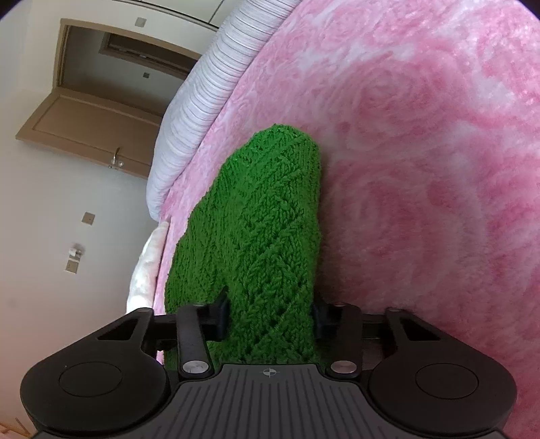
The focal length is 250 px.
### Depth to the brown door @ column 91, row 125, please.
1.65 meters

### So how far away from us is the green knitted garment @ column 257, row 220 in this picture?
0.13 meters

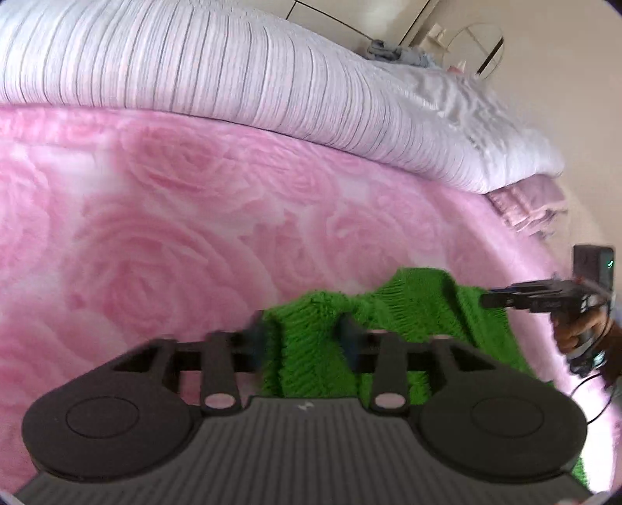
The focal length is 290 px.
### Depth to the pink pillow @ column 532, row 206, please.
0.64 meters

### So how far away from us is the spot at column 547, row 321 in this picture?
0.40 meters

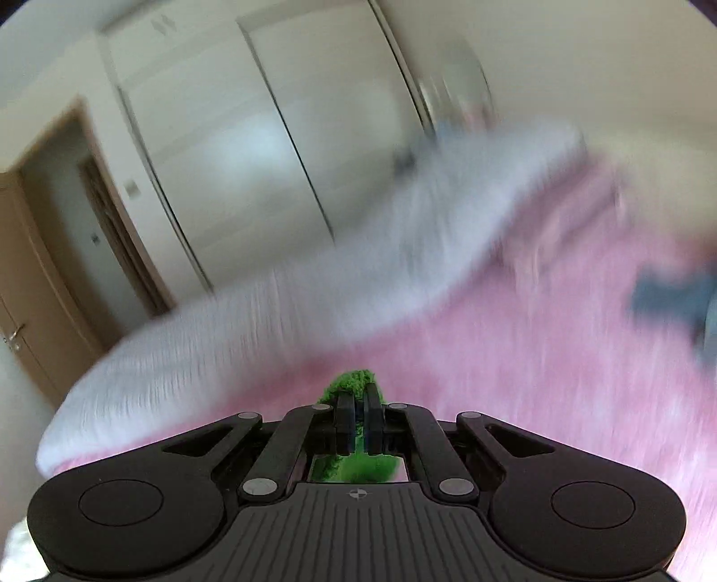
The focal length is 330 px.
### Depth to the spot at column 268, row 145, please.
1.89 meters

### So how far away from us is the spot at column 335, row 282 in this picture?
0.82 meters

